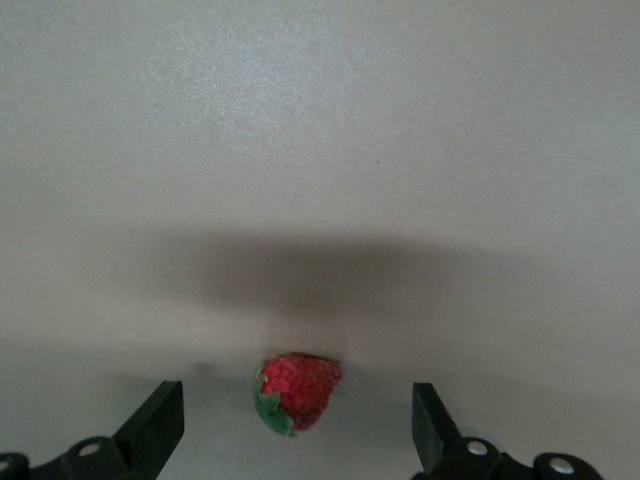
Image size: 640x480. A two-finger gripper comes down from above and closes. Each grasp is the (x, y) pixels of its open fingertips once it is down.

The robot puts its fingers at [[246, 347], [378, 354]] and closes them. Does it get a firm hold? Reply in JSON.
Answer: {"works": false, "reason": "slips"}

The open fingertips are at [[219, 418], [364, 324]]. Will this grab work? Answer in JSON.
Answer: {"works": true}

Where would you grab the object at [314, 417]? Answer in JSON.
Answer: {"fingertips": [[230, 374], [360, 380]]}

